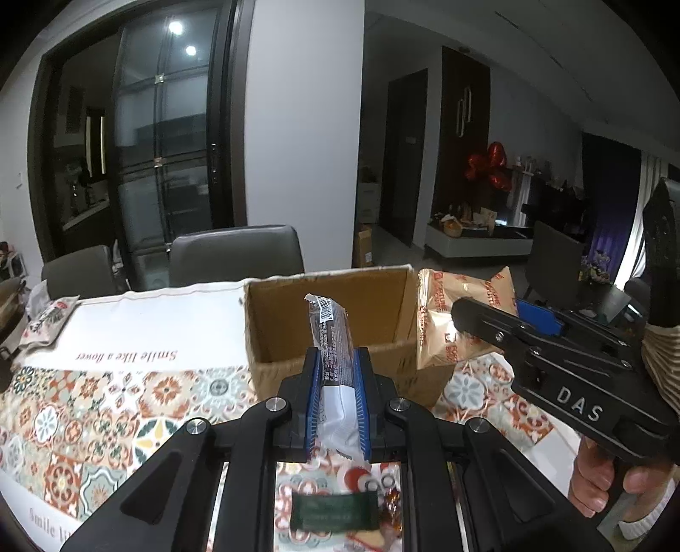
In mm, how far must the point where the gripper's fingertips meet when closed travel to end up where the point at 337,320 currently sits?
23

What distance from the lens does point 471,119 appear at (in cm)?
194.5

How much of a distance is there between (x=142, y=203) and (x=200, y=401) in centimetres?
140.0

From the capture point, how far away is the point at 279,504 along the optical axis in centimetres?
20.8

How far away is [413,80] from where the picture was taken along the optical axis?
7.134 ft

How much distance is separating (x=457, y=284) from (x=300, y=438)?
0.14m

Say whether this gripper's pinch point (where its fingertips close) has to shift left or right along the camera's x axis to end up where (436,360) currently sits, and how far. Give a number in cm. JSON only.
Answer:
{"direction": "right", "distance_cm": 6.3}

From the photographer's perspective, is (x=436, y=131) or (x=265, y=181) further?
(x=436, y=131)

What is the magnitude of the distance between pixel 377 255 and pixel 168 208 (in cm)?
200.3

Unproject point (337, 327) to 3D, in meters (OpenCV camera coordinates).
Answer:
(0.000, 0.022, 0.144)

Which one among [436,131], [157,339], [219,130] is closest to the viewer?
[157,339]

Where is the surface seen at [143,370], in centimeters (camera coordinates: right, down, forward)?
(-33.9, 14.2, 34.8)

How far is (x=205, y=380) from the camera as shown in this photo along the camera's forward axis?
354 mm

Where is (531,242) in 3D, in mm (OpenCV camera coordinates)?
(2351, -559, 2495)

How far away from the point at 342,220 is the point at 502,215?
7.551 ft

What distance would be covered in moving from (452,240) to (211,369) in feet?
7.40

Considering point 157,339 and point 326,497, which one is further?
point 157,339

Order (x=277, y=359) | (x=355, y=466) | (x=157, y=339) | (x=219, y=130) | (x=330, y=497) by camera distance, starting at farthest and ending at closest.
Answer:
(x=219, y=130) → (x=157, y=339) → (x=277, y=359) → (x=355, y=466) → (x=330, y=497)

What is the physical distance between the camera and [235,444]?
6.2 centimetres

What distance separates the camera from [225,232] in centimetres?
65.3

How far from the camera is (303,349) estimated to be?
1.273 feet

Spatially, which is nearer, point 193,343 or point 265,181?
point 193,343

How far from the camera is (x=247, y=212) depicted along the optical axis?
4.169 ft

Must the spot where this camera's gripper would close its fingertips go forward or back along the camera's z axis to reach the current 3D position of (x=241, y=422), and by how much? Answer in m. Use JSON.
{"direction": "back", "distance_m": 0.058}

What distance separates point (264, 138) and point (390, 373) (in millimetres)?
1259

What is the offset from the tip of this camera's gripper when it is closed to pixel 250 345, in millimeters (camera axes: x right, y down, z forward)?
(-76, 15, 88)

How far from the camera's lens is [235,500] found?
0.04m
